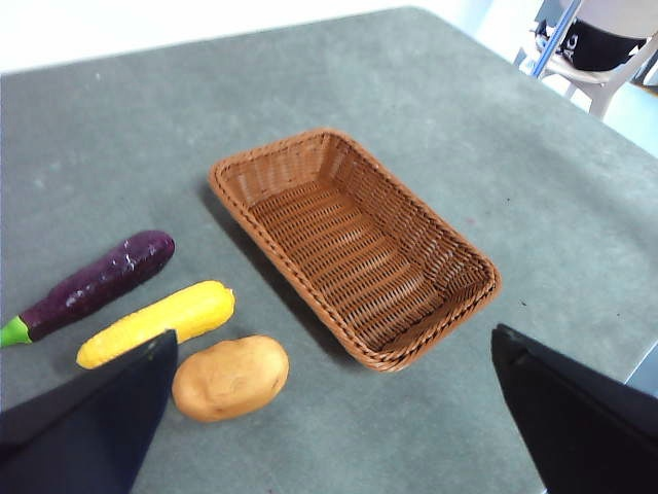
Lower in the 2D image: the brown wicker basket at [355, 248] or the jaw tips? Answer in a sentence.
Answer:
The jaw tips are lower in the 2D image.
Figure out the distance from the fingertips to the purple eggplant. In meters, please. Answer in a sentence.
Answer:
Measured from the fingertips, the purple eggplant is 0.360 m away.
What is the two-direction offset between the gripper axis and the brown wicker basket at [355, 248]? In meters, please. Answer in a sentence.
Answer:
In the tool frame, pointing the fingers straight at the brown wicker basket at [355, 248] calls for a shift of 0.021 m to the right and 0.120 m down.
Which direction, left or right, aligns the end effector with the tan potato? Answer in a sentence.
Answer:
To line up with the tan potato, the gripper must shift left.
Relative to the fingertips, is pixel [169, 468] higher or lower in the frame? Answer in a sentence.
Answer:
Pixel [169, 468] is lower in the frame.
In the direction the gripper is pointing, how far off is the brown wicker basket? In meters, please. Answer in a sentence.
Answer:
For the fingertips to be even with the brown wicker basket, the arm must advance 0.396 m.
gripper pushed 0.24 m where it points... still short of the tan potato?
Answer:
no
